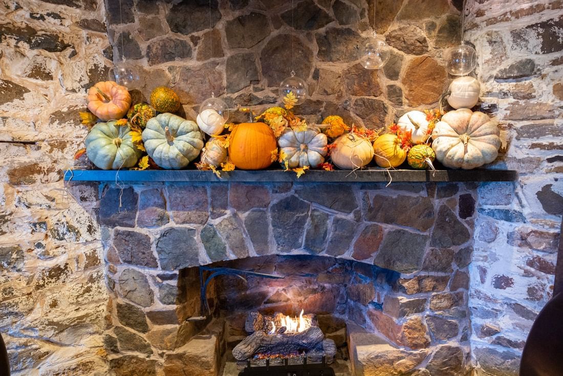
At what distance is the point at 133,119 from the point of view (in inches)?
90.4

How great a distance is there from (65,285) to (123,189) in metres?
0.85

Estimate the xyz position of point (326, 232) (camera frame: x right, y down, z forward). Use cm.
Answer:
(34, 33, 241)

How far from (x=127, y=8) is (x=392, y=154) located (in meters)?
2.24

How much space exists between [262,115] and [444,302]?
1977mm

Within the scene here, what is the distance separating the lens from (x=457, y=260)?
248 centimetres

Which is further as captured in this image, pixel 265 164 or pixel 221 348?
pixel 221 348

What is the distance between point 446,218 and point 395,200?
42 cm

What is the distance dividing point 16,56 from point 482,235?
356 centimetres

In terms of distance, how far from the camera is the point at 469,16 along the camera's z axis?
239 centimetres

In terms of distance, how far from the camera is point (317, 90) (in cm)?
251

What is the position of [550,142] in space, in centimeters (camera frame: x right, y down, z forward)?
(178, -30, 214)

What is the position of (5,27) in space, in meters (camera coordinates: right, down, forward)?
(-1.84, -1.07, 2.17)

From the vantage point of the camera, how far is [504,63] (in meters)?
2.27

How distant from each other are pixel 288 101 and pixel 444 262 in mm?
1669

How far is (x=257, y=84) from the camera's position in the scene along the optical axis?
8.23 ft

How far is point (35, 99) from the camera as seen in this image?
2295 millimetres

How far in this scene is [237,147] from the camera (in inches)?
84.1

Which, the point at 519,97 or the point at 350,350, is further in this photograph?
the point at 350,350

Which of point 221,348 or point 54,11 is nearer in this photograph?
point 54,11

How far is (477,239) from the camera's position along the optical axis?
2473 mm
